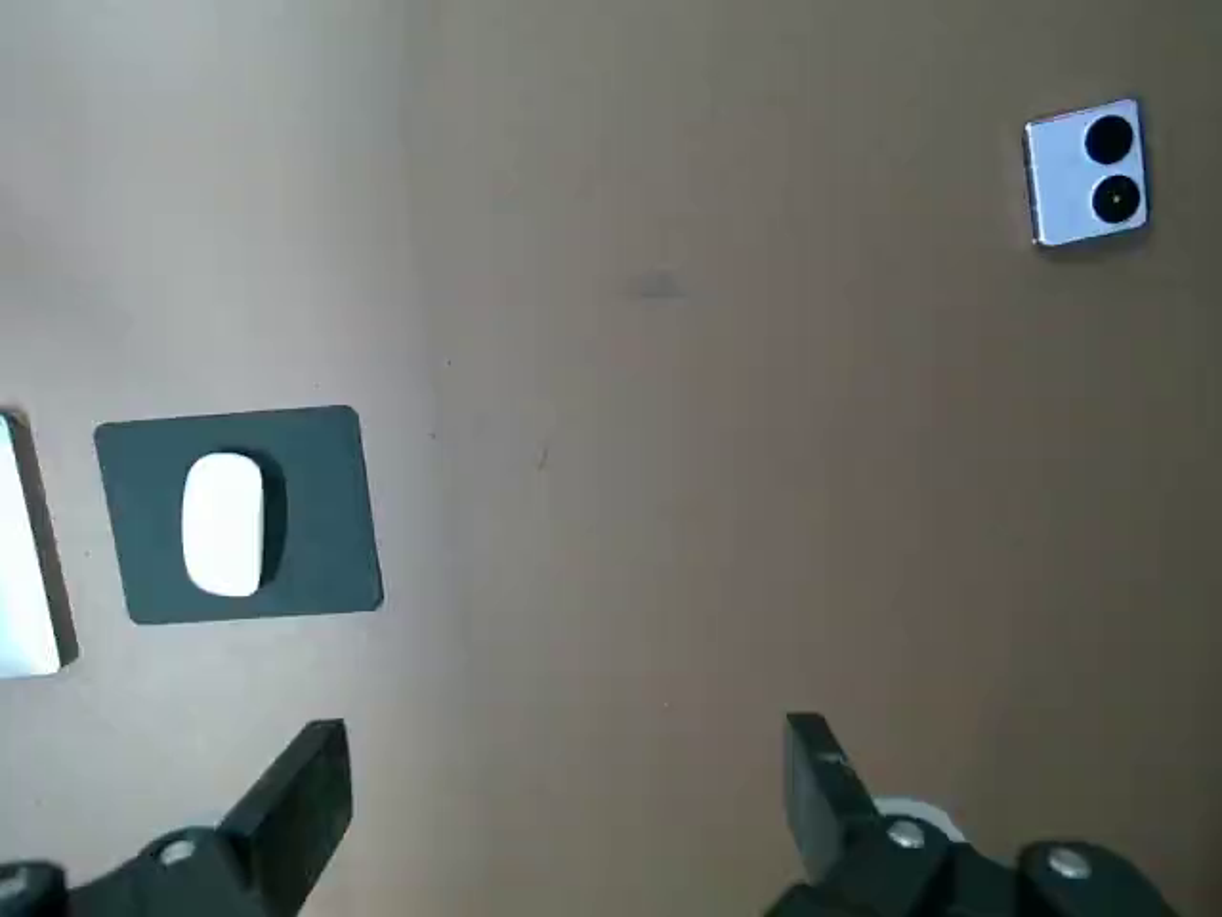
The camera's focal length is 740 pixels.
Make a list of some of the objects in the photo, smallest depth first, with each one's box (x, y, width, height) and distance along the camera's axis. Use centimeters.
white computer mouse: [181, 453, 82, 145]; 55.4 cm
dark green mouse pad: [95, 407, 287, 218]; 58.2 cm

